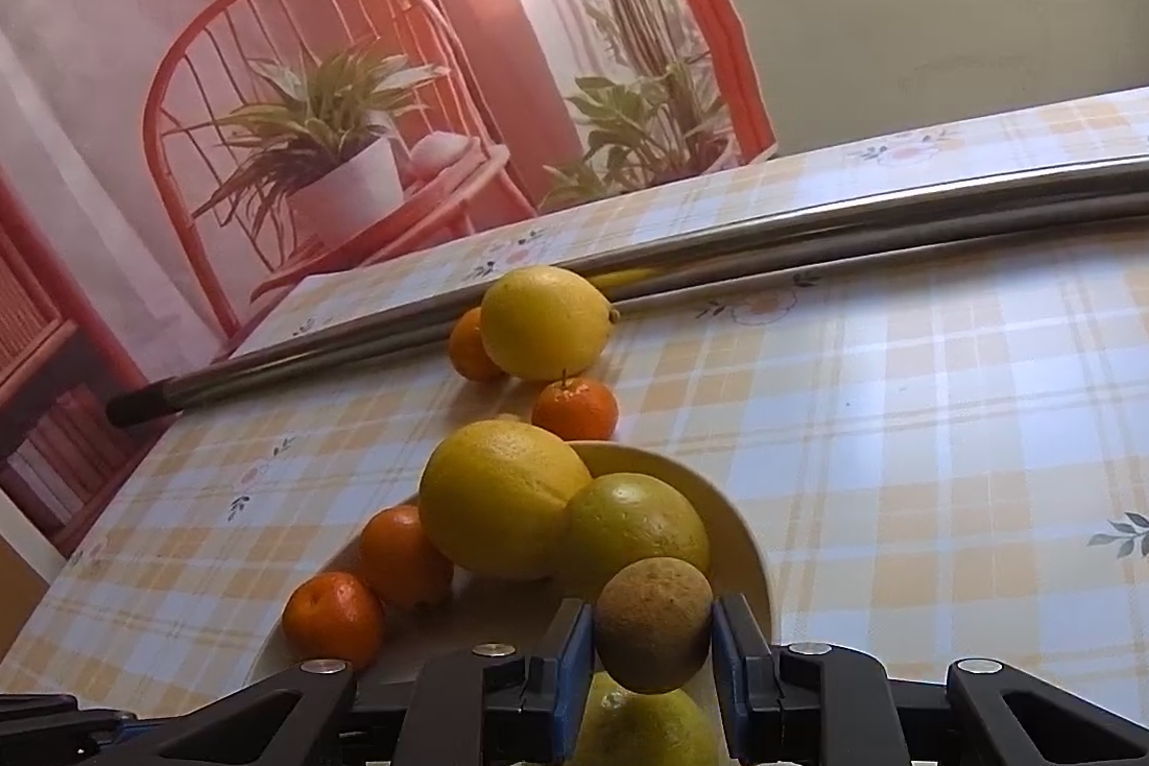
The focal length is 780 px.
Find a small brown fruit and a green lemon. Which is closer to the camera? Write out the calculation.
Small brown fruit: pixel (655, 604), depth ≈ 13.2 cm
Green lemon: pixel (644, 764), depth ≈ 15.5 cm
Comparison: 13.2 < 15.5
Closer: small brown fruit
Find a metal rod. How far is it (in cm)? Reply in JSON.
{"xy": [256, 368], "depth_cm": 52.1}
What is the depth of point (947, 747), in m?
0.09
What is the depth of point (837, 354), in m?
0.31
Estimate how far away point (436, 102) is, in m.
0.87
